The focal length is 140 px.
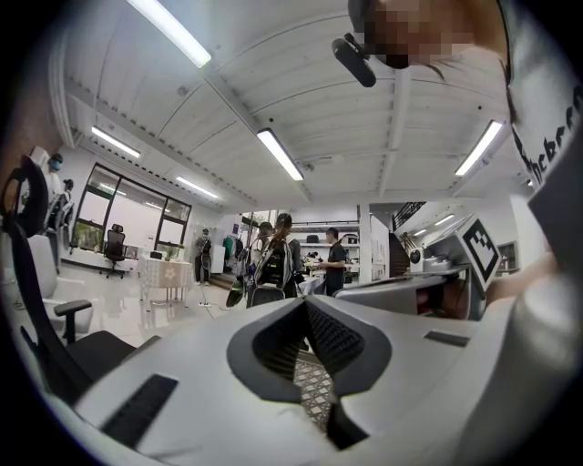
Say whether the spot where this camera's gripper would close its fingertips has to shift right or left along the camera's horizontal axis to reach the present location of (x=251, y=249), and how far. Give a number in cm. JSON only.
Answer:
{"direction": "left", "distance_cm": 58.5}

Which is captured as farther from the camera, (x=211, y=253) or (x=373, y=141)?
(x=211, y=253)

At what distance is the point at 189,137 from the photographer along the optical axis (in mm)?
1643

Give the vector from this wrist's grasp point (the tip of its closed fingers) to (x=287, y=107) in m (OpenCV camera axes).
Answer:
(-0.138, -1.530, 1.209)

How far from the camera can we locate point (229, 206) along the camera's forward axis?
170.80 inches

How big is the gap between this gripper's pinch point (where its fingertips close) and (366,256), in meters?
2.960

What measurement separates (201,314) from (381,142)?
3.691 meters

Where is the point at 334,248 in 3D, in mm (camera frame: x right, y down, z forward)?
(485, 237, 1771)

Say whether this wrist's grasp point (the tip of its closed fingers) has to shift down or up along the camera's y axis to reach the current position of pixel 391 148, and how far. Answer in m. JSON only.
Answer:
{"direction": "up", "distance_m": 1.210}

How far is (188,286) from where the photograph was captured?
66.51 inches

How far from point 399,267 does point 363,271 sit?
157.37 inches

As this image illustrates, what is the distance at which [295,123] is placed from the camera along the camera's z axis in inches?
60.84

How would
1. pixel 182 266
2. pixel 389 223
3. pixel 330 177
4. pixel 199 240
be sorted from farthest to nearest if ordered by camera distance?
pixel 389 223, pixel 199 240, pixel 330 177, pixel 182 266

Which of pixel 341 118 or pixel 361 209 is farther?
pixel 361 209

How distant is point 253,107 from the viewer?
1303mm

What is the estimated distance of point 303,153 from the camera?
2.115m

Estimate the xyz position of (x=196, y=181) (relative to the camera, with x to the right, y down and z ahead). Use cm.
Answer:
(-264.6, -126.8, 296.8)

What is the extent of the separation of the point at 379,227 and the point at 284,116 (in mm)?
4911

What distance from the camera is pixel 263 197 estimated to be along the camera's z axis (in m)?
3.894

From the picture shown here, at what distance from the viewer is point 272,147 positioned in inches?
62.58

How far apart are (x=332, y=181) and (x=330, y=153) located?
2.913 feet

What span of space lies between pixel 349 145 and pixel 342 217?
326.4cm

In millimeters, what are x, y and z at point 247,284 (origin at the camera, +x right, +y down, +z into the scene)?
(-618, 662, 1544)

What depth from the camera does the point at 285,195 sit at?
12.232 feet

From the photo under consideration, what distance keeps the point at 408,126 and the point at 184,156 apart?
3818mm

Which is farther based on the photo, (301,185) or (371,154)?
(301,185)

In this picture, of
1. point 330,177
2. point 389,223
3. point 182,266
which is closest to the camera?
point 182,266
